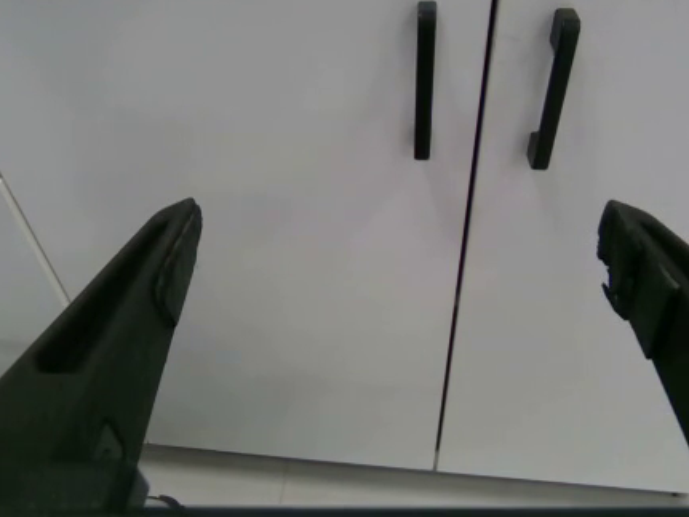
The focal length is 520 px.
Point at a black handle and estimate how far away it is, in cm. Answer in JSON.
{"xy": [566, 26], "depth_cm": 32.4}
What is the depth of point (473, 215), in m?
0.448
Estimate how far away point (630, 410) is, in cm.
60.8
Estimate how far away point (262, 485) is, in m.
0.727
